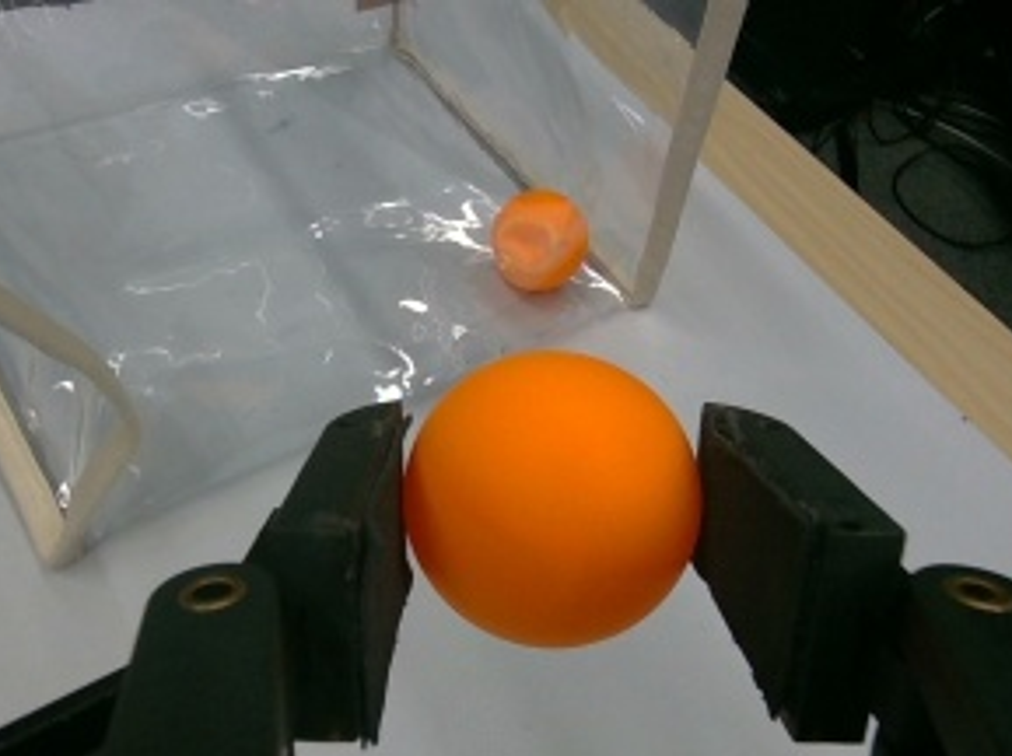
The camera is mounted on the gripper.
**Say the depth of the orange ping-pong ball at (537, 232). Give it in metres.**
0.295 metres

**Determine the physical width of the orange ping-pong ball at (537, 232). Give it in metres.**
0.037 metres

